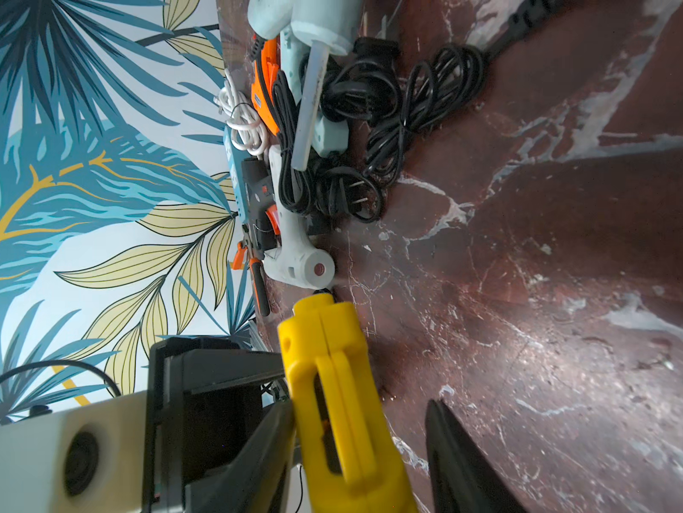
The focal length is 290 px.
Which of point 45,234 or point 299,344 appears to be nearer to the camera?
point 299,344

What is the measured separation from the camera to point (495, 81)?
0.448 ft

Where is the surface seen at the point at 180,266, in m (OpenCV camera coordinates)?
(-0.367, 0.021, 0.684)

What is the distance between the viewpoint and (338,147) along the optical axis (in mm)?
244

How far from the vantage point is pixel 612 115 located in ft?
0.335

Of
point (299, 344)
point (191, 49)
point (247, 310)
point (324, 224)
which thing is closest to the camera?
point (299, 344)

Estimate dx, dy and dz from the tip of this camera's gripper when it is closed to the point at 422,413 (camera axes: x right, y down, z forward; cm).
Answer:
(6.0, 6.9, 13.5)

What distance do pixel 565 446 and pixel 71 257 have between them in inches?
30.57

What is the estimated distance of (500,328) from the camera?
0.157m

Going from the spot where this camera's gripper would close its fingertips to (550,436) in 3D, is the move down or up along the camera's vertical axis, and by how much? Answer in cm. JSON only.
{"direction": "down", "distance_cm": 3.7}

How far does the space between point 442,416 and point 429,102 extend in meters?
0.138

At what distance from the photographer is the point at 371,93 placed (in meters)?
0.181

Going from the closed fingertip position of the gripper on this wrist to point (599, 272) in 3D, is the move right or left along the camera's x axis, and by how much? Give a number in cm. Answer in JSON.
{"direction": "right", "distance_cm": 10.1}

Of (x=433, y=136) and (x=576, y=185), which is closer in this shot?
(x=576, y=185)

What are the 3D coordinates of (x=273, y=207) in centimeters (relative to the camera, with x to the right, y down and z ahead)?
(-9.4, -6.4, 41.1)

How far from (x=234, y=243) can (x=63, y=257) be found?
12.03 inches

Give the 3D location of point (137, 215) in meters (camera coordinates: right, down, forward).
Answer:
(-0.422, -0.081, 0.625)

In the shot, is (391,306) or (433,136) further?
(391,306)

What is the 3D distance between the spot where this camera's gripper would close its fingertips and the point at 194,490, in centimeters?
10.2

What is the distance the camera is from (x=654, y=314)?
0.334ft

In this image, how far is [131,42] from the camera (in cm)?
56.6

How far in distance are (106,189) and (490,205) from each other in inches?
27.68

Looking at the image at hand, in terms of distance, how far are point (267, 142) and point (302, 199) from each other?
232 mm

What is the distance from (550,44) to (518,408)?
16.8 cm

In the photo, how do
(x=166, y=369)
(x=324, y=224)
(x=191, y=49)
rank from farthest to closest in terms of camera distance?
(x=191, y=49) > (x=324, y=224) > (x=166, y=369)

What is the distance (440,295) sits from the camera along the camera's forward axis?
0.630 ft

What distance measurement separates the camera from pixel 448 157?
16.8cm
